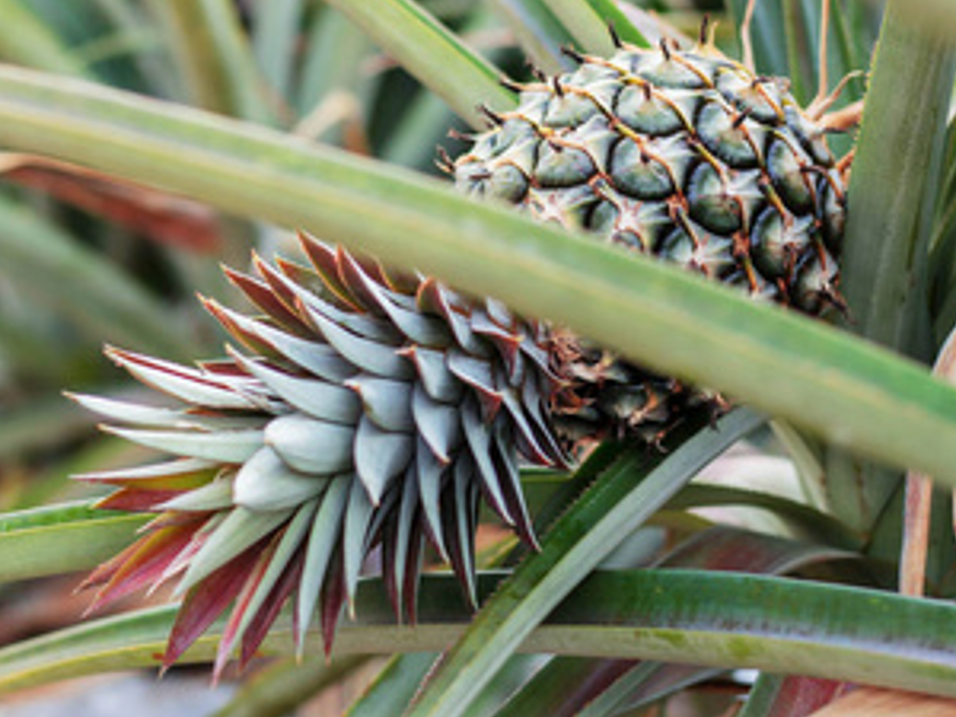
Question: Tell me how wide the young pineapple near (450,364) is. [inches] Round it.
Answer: ~4 inches

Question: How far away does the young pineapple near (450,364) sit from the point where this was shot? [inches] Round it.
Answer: ~22 inches

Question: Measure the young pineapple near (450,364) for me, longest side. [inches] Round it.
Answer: ~10 inches

